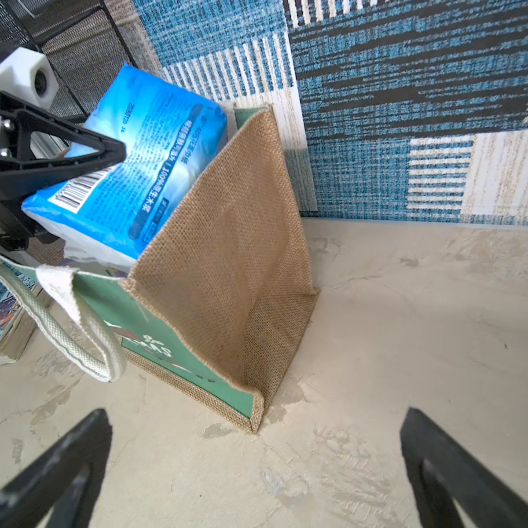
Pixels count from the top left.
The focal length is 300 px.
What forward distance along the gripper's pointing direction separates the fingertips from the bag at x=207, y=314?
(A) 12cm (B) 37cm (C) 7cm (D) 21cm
A
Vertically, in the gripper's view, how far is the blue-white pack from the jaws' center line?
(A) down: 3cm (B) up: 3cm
B
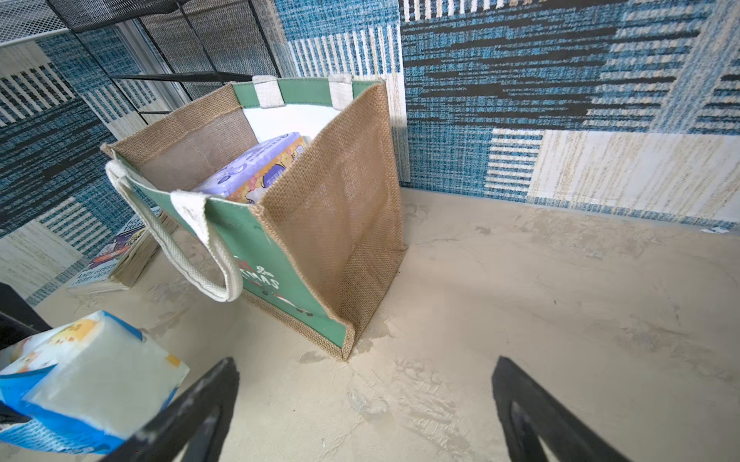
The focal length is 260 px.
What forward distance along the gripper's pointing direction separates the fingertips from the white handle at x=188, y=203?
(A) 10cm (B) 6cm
A
